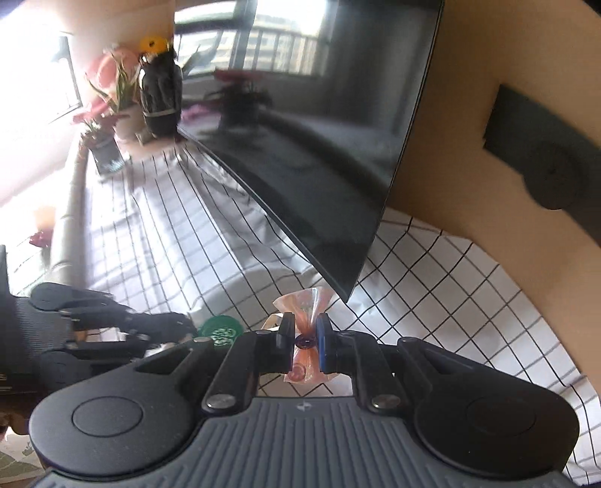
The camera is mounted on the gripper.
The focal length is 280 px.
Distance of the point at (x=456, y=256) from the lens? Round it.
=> 0.36 metres
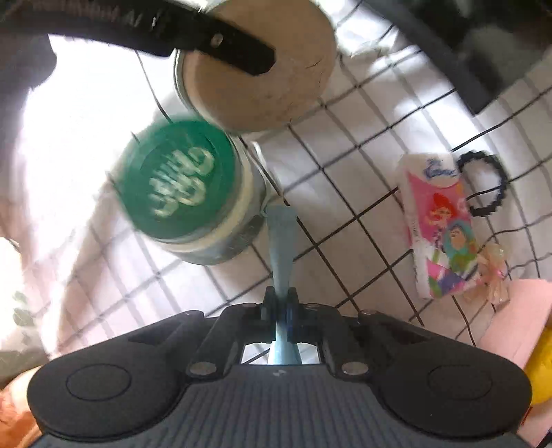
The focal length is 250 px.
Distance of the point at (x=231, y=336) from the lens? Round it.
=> 0.07 metres
